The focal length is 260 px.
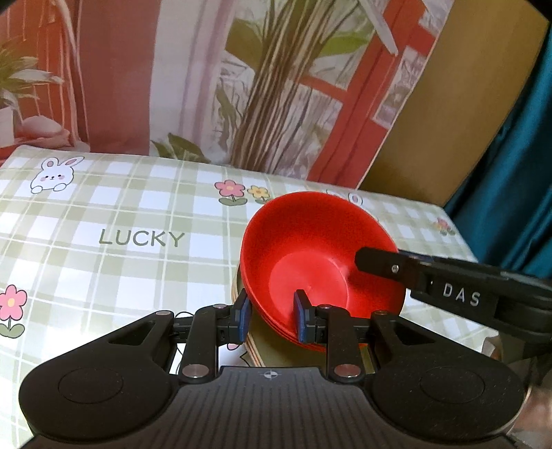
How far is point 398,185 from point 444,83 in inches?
10.54

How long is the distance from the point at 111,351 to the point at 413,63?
472 mm

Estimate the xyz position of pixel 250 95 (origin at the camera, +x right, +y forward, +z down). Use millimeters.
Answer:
(-29, 332, -197)

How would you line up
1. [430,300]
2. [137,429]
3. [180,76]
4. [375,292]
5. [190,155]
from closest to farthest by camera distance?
[137,429]
[430,300]
[375,292]
[180,76]
[190,155]

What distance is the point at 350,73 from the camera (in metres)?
0.32

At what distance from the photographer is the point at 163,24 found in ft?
0.71

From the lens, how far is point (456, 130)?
1.392 ft

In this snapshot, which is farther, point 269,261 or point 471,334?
point 471,334

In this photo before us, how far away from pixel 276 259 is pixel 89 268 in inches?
7.08

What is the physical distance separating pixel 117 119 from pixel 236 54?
0.20 m

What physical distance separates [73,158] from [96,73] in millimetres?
133

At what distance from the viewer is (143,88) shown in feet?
0.95

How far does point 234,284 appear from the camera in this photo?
0.24 meters

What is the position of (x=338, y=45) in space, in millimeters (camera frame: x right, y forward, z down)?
(94, 278, -260)

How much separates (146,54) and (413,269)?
372 millimetres

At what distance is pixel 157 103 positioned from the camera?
1.034ft

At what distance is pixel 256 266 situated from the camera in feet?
0.57

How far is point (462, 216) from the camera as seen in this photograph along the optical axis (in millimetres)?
542

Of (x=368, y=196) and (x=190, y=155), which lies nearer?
(x=190, y=155)

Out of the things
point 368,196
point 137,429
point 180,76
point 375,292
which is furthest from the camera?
point 368,196

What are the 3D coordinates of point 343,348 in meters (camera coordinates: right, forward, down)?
(0.022, 0.072, 0.035)

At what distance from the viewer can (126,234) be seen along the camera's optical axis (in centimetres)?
24.3

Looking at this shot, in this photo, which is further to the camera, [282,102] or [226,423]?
[282,102]
